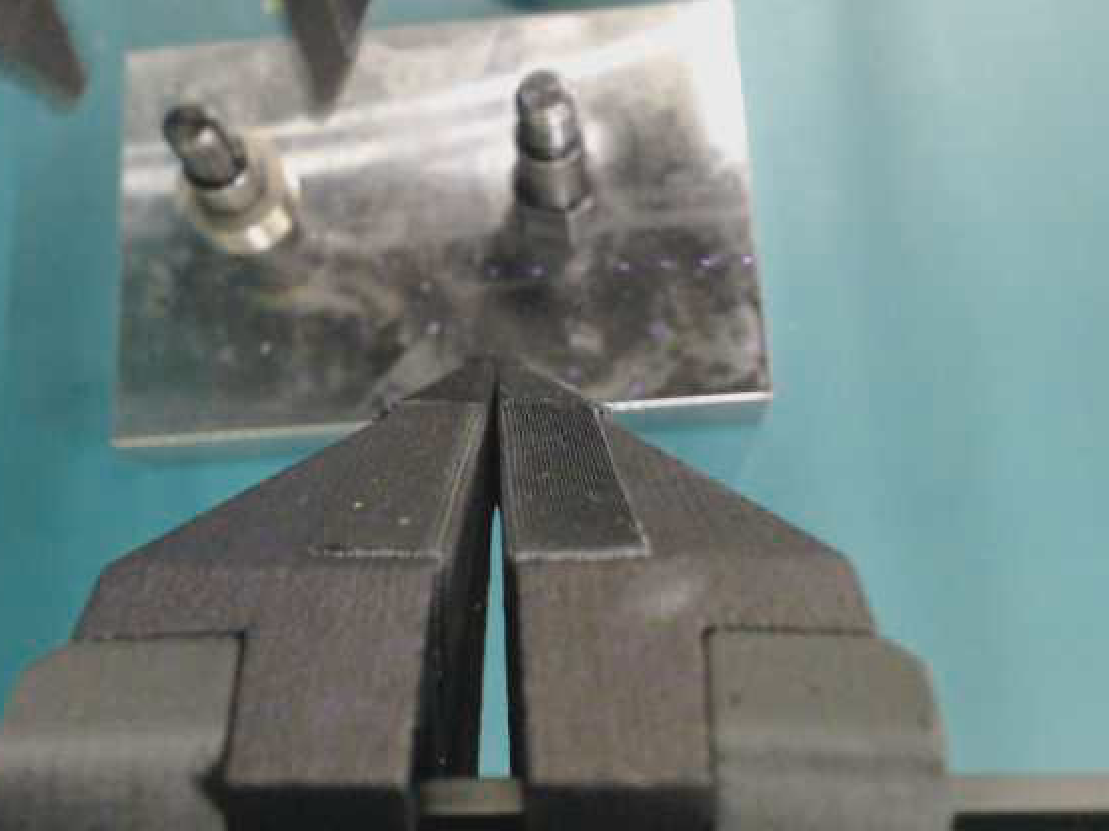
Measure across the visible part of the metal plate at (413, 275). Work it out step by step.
Physical size ~ 14.7 cm
Edge pixels: (125, 257), (749, 202)
Size in pixels = sqrt((749 - 125)**2 + (257 - 202)**2) = 626 px
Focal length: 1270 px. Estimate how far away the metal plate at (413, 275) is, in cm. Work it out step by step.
Distance = focal length * physical size / size in pixels = 1270 * 14.7 / 626 = 29.8 cm
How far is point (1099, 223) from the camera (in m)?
0.31
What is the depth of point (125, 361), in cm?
29.4
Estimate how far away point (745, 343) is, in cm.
28.3
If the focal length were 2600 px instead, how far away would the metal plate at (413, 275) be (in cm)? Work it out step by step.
Distance = focal length * physical size / size in pixels = 2600 * 14.7 / 626 = 61.1 cm
